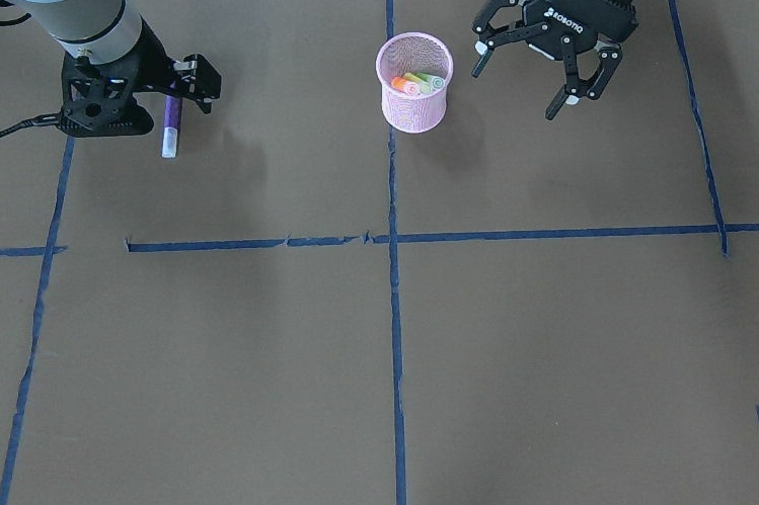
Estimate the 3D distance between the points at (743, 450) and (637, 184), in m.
0.32
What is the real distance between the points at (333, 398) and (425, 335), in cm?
11.9
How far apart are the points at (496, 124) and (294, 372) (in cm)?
38.5
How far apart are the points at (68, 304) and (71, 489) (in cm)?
19.3
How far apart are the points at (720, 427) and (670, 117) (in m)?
0.38
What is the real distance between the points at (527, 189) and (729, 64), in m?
0.35
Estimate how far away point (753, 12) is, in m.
0.99
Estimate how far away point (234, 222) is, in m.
0.84
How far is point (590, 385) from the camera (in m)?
0.77
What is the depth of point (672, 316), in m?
0.81
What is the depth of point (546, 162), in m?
0.88
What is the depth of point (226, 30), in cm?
94.3
